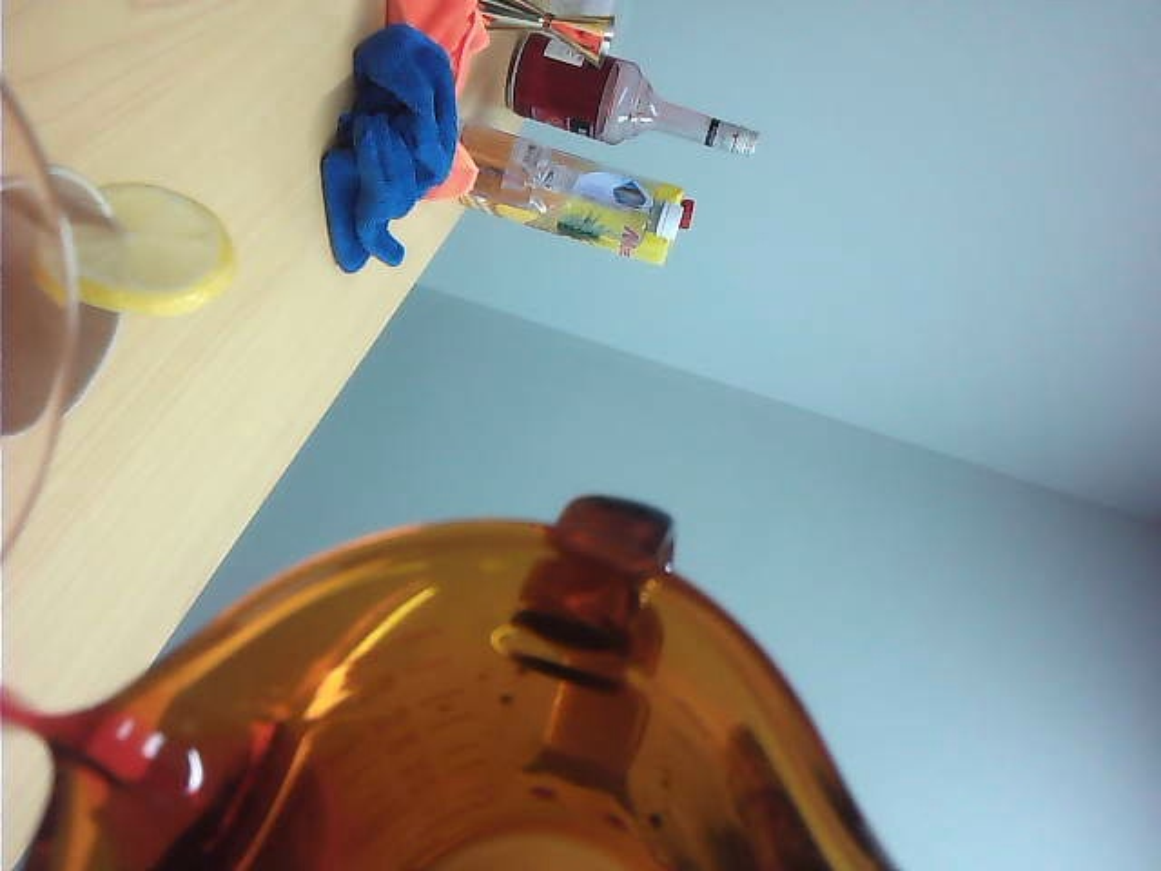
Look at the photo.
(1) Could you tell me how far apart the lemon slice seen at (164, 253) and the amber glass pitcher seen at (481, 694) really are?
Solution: The distance is about 8.3 inches.
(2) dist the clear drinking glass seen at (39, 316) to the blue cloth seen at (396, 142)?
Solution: I'd say 13.8 inches.
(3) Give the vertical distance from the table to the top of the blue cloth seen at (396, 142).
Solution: It reaches 2.4 inches.
